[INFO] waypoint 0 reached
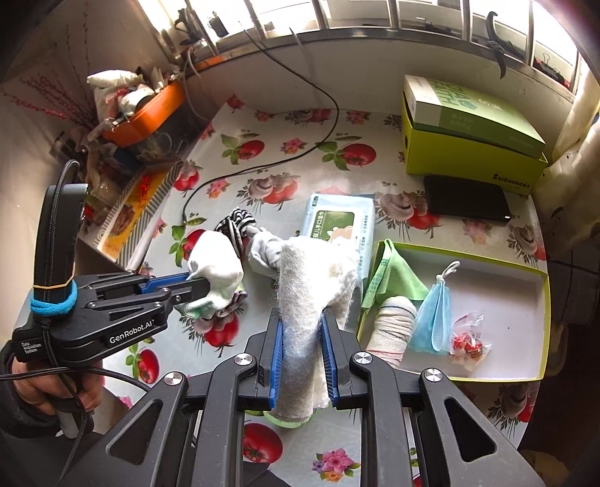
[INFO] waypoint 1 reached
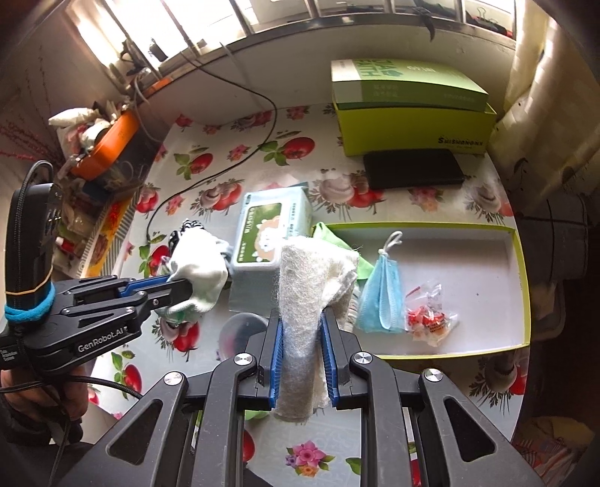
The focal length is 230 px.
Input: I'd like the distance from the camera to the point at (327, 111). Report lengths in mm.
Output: approx. 446 mm
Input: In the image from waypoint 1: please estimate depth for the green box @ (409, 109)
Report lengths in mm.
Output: approx. 261 mm
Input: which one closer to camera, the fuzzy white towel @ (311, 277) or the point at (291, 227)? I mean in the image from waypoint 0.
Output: the fuzzy white towel @ (311, 277)
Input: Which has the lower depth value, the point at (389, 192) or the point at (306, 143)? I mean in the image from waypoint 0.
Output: the point at (389, 192)
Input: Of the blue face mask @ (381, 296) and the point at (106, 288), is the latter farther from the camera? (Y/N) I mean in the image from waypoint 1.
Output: N
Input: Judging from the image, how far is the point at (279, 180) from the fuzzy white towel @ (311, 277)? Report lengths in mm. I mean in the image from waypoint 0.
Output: approx. 348 mm
